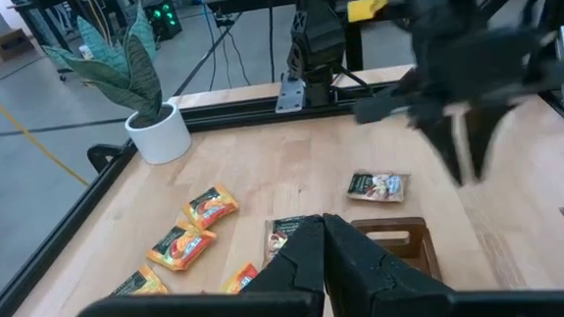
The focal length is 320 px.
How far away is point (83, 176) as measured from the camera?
2.216 m

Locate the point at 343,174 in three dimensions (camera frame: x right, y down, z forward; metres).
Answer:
(0.089, 0.023, 0.454)

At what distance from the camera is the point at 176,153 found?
22.46 inches

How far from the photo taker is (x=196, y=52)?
155.08 inches

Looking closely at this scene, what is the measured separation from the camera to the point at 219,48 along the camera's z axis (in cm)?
383.6

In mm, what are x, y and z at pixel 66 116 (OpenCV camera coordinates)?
(-2119, -412, 3154)

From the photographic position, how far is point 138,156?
60.6 cm

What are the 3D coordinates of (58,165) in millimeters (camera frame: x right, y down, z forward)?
(-1676, 53, 2397)

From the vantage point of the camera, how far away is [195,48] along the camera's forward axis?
4.058m

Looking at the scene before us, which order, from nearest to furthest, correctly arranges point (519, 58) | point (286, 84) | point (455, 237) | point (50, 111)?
point (519, 58) → point (455, 237) → point (286, 84) → point (50, 111)

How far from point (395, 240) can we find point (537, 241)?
0.145 metres

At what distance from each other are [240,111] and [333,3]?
26.1 cm

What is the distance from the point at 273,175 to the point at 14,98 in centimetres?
477.3

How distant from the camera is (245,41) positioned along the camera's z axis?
12.240 ft

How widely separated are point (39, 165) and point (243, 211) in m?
2.715

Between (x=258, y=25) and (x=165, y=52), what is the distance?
4.160ft

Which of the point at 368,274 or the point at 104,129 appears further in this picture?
the point at 104,129

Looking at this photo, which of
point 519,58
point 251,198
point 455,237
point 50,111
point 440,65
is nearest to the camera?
point 519,58

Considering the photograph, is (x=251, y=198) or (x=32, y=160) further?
(x=32, y=160)

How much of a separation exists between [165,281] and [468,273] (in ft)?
1.074

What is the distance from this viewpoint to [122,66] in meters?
0.478

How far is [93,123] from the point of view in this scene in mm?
2894

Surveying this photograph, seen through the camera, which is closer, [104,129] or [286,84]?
[286,84]
